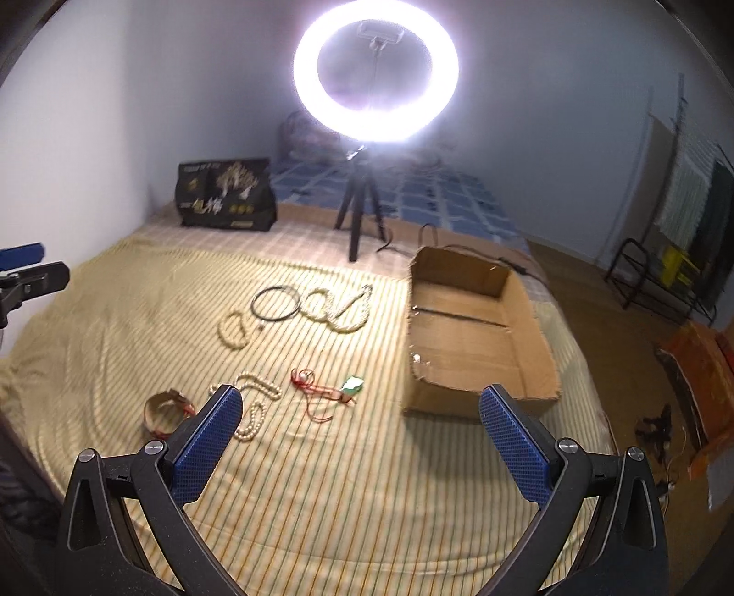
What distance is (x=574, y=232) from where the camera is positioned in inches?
59.73

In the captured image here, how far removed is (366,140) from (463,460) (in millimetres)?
483

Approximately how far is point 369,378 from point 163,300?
32.5cm

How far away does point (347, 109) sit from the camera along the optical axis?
0.383 metres

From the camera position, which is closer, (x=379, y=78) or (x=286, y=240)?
(x=379, y=78)

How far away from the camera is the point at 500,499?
0.653ft

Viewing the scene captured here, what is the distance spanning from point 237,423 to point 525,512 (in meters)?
0.276

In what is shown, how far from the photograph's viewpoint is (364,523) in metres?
0.184

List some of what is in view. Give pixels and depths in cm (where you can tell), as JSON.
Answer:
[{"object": "striped yellow sheet", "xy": [320, 481], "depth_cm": 21.0}, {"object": "beaded bracelet", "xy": [235, 332]}, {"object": "dark ring necklace", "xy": [276, 303]}, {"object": "green pendant", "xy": [352, 385], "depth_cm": 29.3}, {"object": "long pearl strand", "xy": [343, 312]}, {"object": "blue checked mattress", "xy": [413, 193], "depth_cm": 92.4}]

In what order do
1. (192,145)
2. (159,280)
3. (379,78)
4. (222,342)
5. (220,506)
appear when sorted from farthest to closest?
(192,145) → (159,280) → (379,78) → (222,342) → (220,506)

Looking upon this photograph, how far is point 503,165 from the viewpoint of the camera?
1.409 m

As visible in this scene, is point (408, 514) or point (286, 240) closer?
point (408, 514)

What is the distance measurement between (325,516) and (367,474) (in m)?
0.055

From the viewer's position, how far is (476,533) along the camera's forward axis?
17.3cm

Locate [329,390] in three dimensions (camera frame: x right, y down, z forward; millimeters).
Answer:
(-33, 90, 285)

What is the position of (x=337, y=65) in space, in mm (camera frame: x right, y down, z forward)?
(-38, -386, 333)

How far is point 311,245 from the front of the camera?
1.692ft

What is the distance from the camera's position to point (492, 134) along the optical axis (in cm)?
131.1
